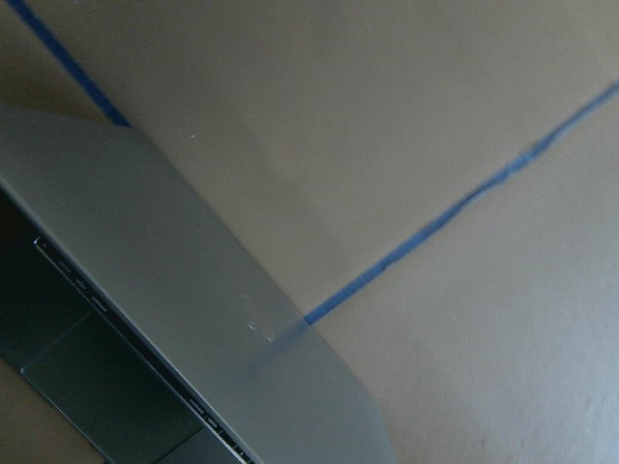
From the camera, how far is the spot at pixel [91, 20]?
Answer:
It's about 0.331 m away.
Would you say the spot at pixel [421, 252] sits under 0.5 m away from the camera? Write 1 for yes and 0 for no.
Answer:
1
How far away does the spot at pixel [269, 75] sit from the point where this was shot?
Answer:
It's about 0.340 m away.
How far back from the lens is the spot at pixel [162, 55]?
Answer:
It's roughly 0.336 m from the lens.
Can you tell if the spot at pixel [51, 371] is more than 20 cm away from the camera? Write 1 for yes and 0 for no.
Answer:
1
